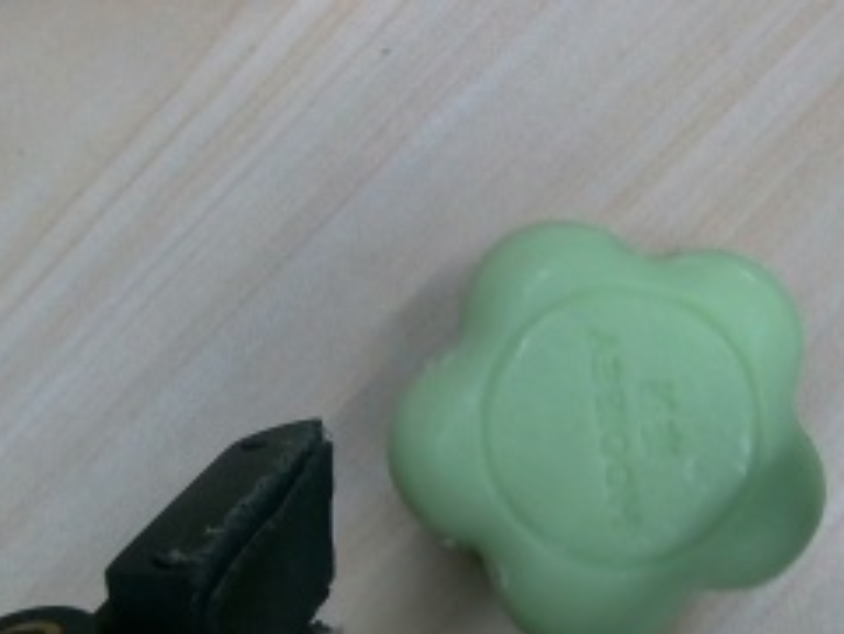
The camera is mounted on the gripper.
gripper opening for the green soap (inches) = 2.3
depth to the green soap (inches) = 4.1
